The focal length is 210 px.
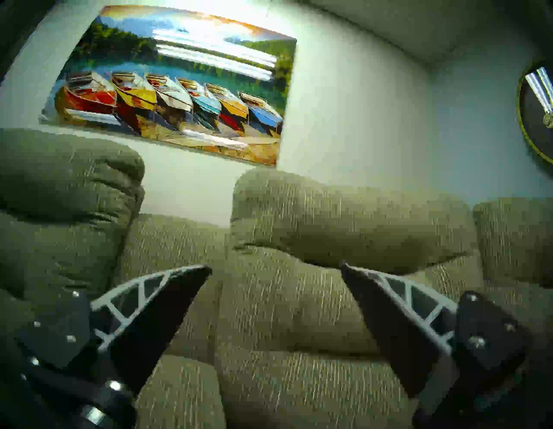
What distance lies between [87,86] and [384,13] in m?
1.797

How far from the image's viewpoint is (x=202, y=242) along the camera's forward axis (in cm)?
60.0

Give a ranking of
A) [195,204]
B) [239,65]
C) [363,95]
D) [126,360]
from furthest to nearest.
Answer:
[363,95]
[239,65]
[195,204]
[126,360]

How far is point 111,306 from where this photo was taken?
0.200 feet

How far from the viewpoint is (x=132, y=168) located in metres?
0.558

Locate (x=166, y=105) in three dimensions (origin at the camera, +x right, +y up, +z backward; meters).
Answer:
(-0.488, 0.477, -0.892)

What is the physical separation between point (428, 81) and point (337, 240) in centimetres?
172.0

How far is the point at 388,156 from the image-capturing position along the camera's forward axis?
1.177 meters

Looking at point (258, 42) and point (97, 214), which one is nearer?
point (97, 214)

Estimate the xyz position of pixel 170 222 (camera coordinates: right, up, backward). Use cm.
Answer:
(-31.3, -3.7, -61.9)

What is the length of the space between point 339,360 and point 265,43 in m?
1.402

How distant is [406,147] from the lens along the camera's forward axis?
4.013 feet

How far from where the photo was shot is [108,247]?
0.461 metres

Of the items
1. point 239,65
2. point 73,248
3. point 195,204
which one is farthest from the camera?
point 239,65

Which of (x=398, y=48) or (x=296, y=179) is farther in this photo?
(x=398, y=48)

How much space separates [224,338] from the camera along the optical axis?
449 mm

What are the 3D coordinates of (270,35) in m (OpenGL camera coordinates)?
(-0.017, 0.977, -1.060)

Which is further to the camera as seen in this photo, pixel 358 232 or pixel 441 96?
pixel 441 96

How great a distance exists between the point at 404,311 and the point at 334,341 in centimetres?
44.6

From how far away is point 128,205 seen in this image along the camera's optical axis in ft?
1.796

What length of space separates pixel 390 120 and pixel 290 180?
1.029m

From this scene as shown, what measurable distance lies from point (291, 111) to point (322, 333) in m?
0.987

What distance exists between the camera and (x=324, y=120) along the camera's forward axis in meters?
1.091
